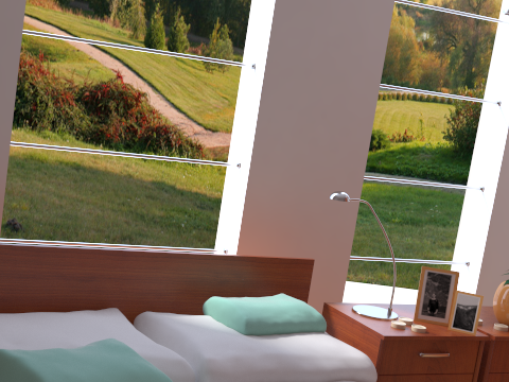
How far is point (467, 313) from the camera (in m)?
3.200
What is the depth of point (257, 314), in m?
3.022
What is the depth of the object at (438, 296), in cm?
328.1
